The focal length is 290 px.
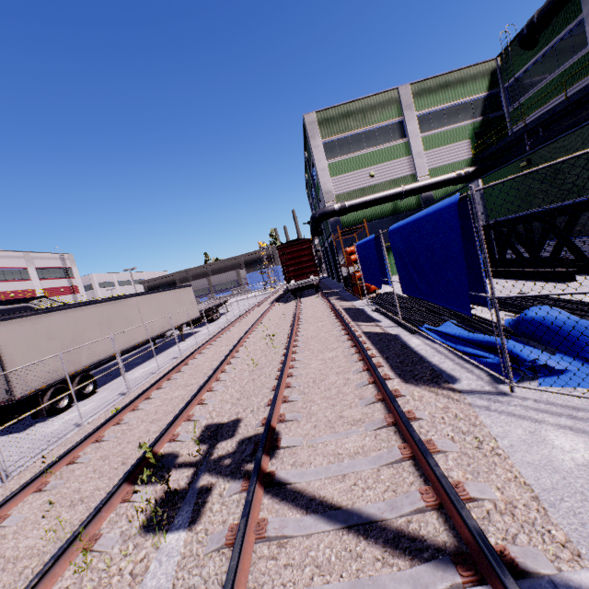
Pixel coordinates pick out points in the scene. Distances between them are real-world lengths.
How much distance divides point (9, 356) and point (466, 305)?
43.9ft

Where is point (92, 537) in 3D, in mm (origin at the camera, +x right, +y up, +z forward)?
(-2424, -2909, 3533)

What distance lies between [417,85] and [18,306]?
5368cm

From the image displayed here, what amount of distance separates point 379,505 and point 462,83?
1238 inches

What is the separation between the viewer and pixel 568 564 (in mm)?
2236

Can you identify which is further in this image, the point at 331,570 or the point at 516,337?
the point at 516,337

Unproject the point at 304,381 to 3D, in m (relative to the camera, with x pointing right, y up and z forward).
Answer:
(0.22, -2.02, 6.82)

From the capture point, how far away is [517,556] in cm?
229

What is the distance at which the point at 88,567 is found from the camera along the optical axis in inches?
128

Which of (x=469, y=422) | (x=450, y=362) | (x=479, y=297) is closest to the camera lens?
(x=469, y=422)

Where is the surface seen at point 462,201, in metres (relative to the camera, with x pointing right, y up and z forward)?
(2.69, 1.49, 4.71)

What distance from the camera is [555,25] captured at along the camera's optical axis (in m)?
18.7

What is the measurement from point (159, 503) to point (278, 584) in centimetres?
226

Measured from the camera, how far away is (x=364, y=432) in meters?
4.41

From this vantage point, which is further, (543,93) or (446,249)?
(543,93)

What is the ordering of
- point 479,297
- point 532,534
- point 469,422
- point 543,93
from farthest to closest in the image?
point 543,93 → point 479,297 → point 469,422 → point 532,534

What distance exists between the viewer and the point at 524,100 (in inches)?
880

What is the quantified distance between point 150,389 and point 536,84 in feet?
101

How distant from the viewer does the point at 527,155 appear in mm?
13242

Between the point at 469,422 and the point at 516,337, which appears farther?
the point at 516,337

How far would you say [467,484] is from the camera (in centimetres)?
302

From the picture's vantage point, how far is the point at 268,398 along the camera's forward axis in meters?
6.39

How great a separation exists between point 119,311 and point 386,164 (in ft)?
75.0
